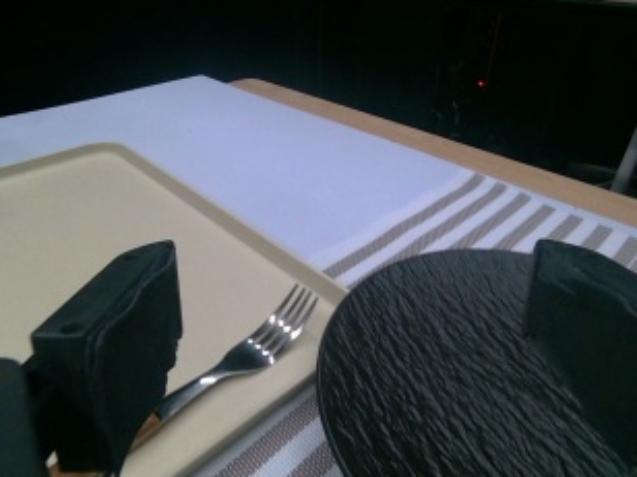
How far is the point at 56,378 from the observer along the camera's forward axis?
0.203 ft

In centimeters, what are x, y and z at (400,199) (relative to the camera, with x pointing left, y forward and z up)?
(-7.4, 40.7, 3.5)

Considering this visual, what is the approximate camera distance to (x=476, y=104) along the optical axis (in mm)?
1937

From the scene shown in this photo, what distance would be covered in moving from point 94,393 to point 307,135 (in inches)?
19.30

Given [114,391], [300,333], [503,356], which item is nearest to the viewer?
[114,391]

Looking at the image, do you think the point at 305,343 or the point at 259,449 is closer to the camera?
the point at 259,449

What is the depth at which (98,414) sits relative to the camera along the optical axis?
63mm

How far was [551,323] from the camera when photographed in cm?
8.5

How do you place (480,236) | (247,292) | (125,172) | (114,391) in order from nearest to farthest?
1. (114,391)
2. (247,292)
3. (480,236)
4. (125,172)

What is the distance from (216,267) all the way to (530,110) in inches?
70.47

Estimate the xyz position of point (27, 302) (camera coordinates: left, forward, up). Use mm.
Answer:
(186, 283, -41)

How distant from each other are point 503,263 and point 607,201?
21.4cm

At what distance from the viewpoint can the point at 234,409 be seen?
8.75 inches

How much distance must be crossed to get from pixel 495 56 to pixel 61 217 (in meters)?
1.85

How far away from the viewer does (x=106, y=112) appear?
0.58 metres

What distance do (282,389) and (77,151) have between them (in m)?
0.37

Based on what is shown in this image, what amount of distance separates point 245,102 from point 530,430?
543 millimetres

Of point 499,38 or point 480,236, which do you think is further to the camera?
point 499,38

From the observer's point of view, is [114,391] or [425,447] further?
[425,447]

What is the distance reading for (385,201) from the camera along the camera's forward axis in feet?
1.32

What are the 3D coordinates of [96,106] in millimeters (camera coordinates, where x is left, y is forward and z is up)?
(302, 604, 180)

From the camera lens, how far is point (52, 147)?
492 millimetres

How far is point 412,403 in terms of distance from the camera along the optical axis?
0.21 metres
